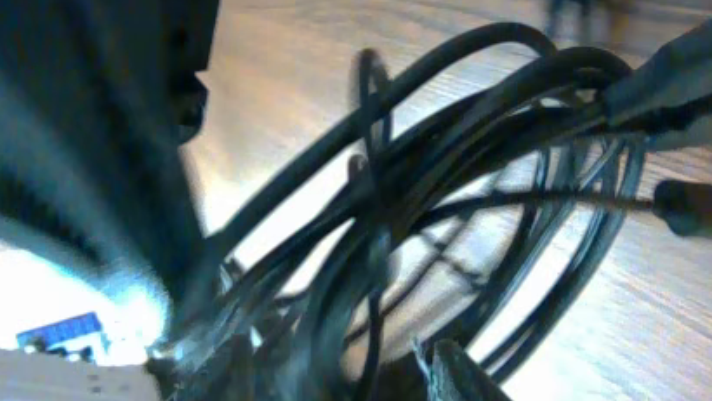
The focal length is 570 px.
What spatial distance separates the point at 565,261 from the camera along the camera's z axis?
0.692 ft

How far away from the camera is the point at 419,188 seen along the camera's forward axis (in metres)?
0.126

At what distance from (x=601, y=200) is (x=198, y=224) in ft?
0.403

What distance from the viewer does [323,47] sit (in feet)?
1.122

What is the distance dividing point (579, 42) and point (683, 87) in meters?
0.060

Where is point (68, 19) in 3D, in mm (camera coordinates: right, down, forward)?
(-52, -33, 98)

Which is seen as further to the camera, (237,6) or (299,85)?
(237,6)

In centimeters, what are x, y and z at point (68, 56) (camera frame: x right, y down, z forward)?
(-5.0, -2.5, 9.6)

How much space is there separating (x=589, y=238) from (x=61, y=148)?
0.162 meters

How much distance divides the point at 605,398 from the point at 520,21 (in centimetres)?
14.3

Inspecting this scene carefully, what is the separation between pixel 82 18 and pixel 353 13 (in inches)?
8.66

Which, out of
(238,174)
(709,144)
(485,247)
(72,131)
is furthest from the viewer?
(238,174)

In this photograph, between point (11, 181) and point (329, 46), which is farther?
point (329, 46)

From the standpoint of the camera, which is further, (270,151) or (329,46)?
(270,151)

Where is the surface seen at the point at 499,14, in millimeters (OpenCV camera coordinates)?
(54, -70, 209)

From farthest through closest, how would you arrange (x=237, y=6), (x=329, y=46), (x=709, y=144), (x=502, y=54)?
(x=237, y=6) > (x=329, y=46) > (x=502, y=54) > (x=709, y=144)

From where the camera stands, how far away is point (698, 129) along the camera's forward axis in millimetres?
146

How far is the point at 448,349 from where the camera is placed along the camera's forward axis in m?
0.089

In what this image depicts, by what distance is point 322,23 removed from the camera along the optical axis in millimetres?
336

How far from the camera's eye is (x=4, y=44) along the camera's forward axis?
0.298 feet

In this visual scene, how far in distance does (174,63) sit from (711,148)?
15.2cm

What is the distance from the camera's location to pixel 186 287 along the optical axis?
93 mm

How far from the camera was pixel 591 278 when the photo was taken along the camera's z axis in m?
0.205
